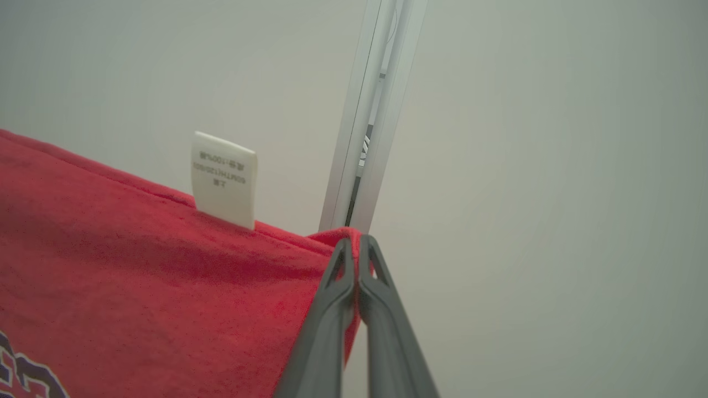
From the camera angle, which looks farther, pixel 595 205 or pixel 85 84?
pixel 85 84

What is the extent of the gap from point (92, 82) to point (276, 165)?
0.33 meters

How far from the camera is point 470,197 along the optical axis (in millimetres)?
348

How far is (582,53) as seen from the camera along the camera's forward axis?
0.944 ft

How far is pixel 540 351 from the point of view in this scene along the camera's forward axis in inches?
13.16

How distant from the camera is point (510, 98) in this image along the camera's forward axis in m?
0.32

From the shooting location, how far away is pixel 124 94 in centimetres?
39.7

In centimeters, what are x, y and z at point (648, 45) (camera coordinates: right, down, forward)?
(31.1, -18.4, 26.7)

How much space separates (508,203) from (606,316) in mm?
171

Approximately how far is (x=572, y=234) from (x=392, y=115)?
0.835 feet

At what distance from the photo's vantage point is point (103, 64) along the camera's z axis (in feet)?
1.29

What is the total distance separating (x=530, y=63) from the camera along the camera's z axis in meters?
0.30

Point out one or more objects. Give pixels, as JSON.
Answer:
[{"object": "garment", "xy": [139, 288]}]

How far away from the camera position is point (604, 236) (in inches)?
11.91

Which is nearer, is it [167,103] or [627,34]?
[627,34]

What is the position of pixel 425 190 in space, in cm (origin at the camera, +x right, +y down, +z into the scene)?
(9.3, -3.9, 35.8)

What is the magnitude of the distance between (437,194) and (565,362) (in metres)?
0.26

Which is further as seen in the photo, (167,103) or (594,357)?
(167,103)
